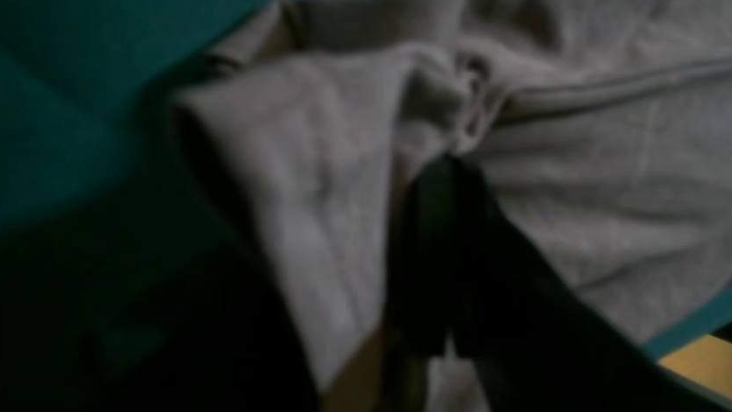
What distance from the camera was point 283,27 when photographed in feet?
0.283

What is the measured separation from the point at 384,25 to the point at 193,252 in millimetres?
54

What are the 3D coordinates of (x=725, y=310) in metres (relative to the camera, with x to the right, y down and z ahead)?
(0.136, 0.040, 0.166)

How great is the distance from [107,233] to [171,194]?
0.50 inches

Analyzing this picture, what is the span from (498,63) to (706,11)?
0.075m

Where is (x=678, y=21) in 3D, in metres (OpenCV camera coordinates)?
(0.085, -0.051, 0.125)

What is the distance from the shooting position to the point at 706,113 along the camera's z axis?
13.7 cm

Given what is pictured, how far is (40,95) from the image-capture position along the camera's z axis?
0.080 metres

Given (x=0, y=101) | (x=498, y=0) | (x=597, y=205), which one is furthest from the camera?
(x=597, y=205)

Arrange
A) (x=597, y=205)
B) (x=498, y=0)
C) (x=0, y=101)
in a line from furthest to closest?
(x=597, y=205)
(x=498, y=0)
(x=0, y=101)

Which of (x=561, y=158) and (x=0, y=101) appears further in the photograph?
(x=561, y=158)

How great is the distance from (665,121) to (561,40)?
0.046 meters

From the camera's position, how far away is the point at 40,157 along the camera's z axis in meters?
0.082

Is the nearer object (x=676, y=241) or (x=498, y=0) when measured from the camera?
(x=498, y=0)

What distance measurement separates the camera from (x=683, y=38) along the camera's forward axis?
126mm

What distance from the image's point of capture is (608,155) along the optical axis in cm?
12.5

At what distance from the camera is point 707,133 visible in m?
0.138

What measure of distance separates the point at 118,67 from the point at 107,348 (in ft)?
0.166

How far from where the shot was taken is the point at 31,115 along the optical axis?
8.0cm

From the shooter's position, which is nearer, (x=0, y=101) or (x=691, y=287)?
(x=0, y=101)

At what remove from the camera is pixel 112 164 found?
0.086 meters

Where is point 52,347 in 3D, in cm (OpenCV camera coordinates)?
(-5.6, 2.6, 8.9)
